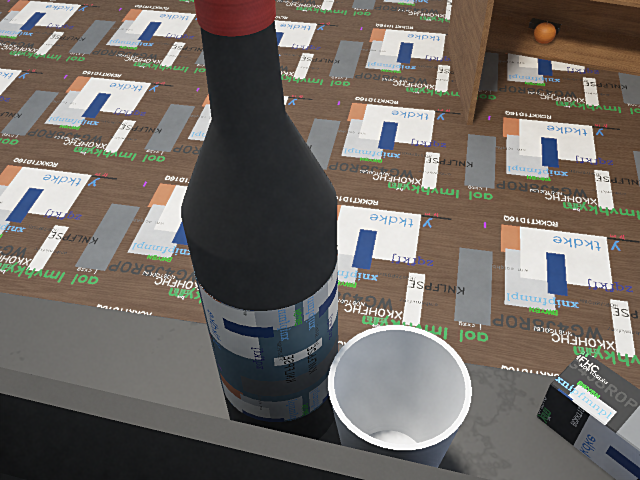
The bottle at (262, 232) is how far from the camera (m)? I'd estimate 0.3m.
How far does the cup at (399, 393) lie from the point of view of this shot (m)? 0.4m, roughly.
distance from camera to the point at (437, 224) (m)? It's about 1.5m away.
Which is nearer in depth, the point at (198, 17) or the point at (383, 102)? Closer: the point at (198, 17)
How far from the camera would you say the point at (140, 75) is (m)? Depth: 1.9m.
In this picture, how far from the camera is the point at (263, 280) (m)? 0.3m, roughly.
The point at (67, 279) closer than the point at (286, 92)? yep
